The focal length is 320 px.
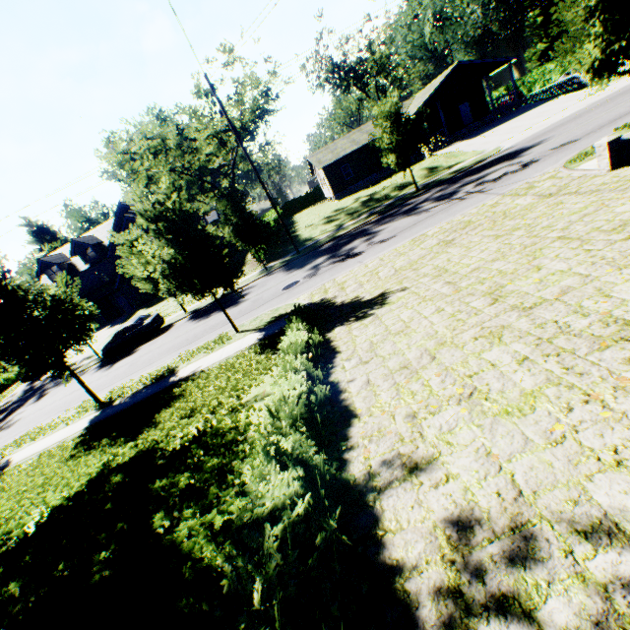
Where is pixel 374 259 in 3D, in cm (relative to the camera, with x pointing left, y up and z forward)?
(-251, 234, 1325)

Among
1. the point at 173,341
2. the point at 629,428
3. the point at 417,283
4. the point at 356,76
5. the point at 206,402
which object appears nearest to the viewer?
the point at 629,428

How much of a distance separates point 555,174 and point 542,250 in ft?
24.3

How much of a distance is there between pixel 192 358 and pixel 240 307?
502cm

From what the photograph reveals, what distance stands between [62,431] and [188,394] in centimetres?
770

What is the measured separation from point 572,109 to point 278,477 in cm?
2981

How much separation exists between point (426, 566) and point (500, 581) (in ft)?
1.70

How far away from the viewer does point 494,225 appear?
1018cm

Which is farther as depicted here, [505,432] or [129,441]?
[129,441]

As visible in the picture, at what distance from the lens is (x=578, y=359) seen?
11.8ft

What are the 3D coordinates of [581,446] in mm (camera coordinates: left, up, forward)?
(-2300, -1135, 2721)

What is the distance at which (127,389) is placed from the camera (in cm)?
1366

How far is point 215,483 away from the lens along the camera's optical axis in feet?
14.2

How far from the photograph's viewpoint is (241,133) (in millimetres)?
25859

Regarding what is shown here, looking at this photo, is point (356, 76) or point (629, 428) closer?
point (629, 428)

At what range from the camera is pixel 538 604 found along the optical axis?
1.98 meters

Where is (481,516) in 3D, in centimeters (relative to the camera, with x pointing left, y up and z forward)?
(-138, -166, 260)

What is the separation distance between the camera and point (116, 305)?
142ft

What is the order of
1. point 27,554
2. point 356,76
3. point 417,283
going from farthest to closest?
point 356,76
point 417,283
point 27,554

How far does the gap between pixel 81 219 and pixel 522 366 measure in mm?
99012

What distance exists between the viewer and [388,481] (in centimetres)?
334

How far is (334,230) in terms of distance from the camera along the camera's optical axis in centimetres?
2477

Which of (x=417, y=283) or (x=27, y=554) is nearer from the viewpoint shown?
(x=27, y=554)
